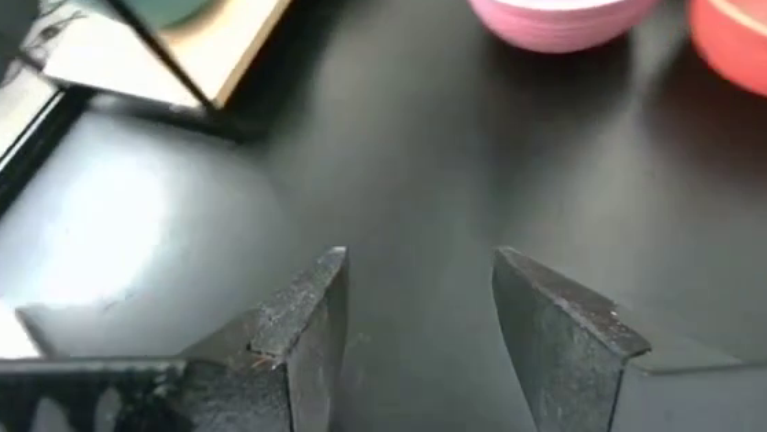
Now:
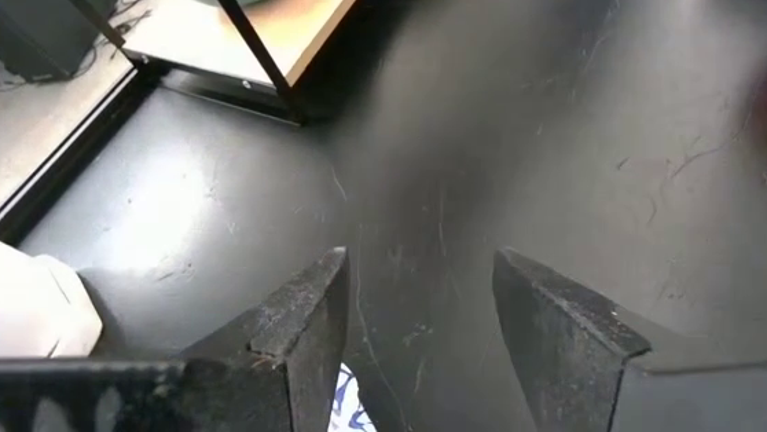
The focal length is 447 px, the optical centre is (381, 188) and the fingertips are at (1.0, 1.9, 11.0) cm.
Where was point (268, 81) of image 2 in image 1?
[196, 105]
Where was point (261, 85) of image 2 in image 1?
[190, 109]
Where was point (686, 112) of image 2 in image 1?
[601, 120]
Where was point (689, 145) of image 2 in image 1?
[612, 150]
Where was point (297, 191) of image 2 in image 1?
[238, 210]
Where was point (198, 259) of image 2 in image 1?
[142, 286]
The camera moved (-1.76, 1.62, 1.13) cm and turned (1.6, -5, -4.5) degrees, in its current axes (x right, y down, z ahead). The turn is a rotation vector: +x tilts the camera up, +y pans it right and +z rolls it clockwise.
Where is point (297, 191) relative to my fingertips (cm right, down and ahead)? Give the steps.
Match in image 1: (238, 210)
Lens distortion: small
Corrected for the turn = (238, 210) rotated by (-1.6, 5, 4.5) degrees = (278, 212)
Shift in y = 212 − 191 = 21 px
Pixels from centre = 212 − 188 = 24 px
Depth = (focal length × move down − pixels from centre × move ahead) ÷ shift = (447 × 1.62 − 24 × 1.13) ÷ 21 = (724.14 − 27.12) ÷ 21 = 697.02 ÷ 21 = 33.2 cm
Right of the camera = (x − centre x) × depth ÷ focal length = (297 − 381) × 33.2 ÷ 447 = -6.2 cm
Down from the camera = (y − centre y) × depth ÷ focal length = (191 − 188) × 33.2 ÷ 447 = 0.2 cm
From the fingertips = (right, down, depth) − fingertips = (-6.2, 0.2, 33.2) − (1.0, 1.9, 11.0) = (-7.2, -1.7, 22.2) cm
Between the fingers? no
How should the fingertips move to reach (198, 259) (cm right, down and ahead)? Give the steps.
Match in image 1: (142, 286)
Lens distortion: small
Corrected for the turn = (142, 286) rotated by (-1.6, 5, 4.5) degrees = (182, 278)
Shift in y = 278 − 259 = 19 px
Pixels from centre = 278 − 188 = 90 px
Depth = (focal length × move down − pixels from centre × move ahead) ÷ shift = (447 × 1.62 − 90 × 1.13) ÷ 19 = (724.14 − 101.7) ÷ 19 = 622.44 ÷ 19 = 32.8 cm
Right of the camera = (x − centre x) × depth ÷ focal length = (198 − 381) × 32.8 ÷ 447 = -13.4 cm
Down from the camera = (y − centre y) × depth ÷ focal length = (259 − 188) × 32.8 ÷ 447 = 5.2 cm
From the fingertips = (right, down, depth) − fingertips = (-13.4, 5.2, 32.8) − (1.0, 1.9, 11.0) = (-14.4, 3.3, 21.8) cm
Between the fingers? no
